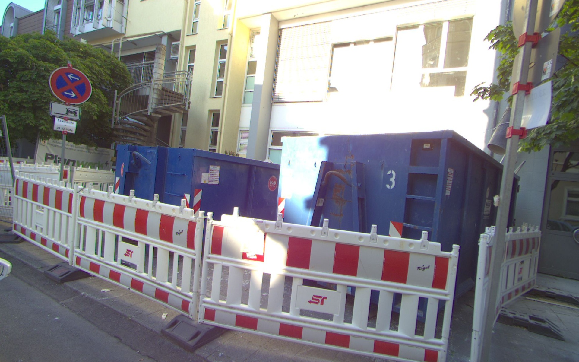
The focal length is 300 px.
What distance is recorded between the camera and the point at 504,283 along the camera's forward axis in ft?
19.4

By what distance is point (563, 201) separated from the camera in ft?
62.2

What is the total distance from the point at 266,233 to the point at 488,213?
3995mm

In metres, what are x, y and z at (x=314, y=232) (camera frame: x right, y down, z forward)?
(0.32, 0.56, 3.96)

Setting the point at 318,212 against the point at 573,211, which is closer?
the point at 318,212

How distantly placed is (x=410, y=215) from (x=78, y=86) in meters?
5.77

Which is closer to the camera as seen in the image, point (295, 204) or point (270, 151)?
point (295, 204)

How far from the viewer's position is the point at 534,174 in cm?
733

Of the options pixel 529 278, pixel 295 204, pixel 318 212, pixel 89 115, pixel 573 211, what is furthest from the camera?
pixel 89 115

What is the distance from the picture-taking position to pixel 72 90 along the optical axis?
5177 millimetres

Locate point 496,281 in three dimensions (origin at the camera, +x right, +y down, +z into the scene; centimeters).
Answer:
(415, 178, 601)

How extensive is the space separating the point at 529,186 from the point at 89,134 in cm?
1561

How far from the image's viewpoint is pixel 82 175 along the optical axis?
30.5 feet

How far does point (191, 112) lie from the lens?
43.3ft

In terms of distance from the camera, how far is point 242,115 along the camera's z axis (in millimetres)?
12992

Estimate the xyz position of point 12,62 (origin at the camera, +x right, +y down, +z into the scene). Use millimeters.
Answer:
(-7751, -3386, 8300)

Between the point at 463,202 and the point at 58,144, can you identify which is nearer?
the point at 463,202

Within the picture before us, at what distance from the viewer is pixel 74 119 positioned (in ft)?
17.2

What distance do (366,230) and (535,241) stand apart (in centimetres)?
361

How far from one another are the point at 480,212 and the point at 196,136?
1132 centimetres

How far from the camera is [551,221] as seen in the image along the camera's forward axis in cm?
726

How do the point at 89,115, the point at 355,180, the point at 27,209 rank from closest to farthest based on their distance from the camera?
the point at 355,180 < the point at 27,209 < the point at 89,115

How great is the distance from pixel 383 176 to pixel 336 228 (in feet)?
2.86
